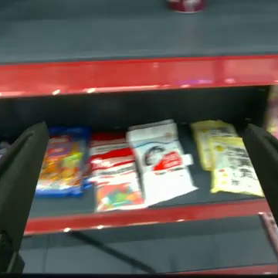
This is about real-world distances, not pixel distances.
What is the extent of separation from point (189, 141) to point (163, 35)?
45.2 cm

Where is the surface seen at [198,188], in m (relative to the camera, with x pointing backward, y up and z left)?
(-0.672, -0.132, -0.157)

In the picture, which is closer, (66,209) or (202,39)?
(202,39)

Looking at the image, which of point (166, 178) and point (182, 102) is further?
point (182, 102)

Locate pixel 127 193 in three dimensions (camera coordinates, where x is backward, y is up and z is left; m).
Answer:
(-0.634, -0.137, 0.029)

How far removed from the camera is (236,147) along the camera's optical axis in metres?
0.741

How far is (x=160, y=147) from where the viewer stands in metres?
0.698

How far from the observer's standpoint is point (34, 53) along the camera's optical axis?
1.076ft

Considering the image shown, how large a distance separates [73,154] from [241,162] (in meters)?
0.462

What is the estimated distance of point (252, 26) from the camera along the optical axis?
15.87 inches

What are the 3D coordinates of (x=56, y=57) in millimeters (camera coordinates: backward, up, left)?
(-321, 104, 107)

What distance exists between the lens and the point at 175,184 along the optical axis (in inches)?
25.74

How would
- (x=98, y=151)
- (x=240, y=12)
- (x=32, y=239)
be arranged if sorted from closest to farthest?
(x=240, y=12) → (x=98, y=151) → (x=32, y=239)

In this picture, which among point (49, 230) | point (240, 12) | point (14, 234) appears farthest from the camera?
point (49, 230)

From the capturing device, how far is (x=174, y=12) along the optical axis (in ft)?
1.456

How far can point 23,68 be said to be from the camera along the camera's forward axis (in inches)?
12.37

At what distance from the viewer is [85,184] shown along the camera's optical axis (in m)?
0.650

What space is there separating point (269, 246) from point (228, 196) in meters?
0.462

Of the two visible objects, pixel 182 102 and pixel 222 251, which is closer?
pixel 182 102

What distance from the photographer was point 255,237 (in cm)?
97.5

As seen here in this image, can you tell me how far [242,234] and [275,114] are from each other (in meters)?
0.558

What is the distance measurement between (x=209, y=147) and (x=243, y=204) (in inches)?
7.04

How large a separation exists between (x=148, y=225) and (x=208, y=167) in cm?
40.8
